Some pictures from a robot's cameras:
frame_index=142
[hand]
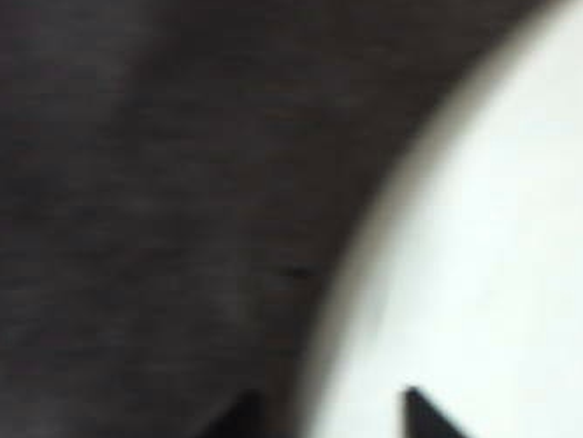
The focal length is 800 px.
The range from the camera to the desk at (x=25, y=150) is 114 mm.
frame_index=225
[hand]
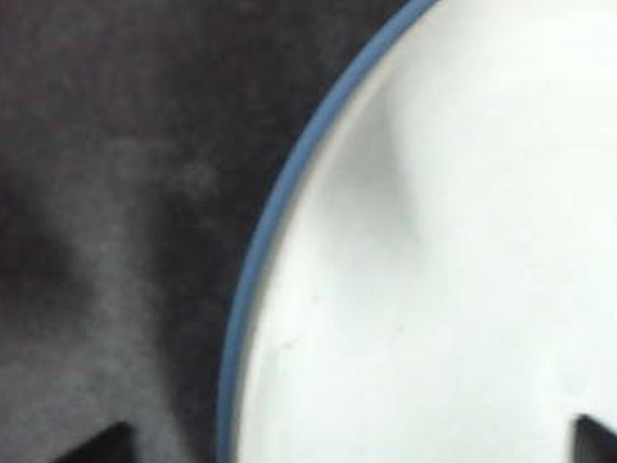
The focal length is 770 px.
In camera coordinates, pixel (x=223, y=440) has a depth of 164 mm.
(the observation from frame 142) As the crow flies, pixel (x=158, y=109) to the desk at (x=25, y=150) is 20 mm.
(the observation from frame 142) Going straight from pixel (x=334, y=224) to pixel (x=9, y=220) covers 51 mm.
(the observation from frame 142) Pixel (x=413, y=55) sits 133 mm from the camera.
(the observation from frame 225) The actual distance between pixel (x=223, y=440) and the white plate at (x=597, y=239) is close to 103 mm.
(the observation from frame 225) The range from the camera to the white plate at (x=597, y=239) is 189 mm.
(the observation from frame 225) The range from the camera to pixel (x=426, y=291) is 173 mm.
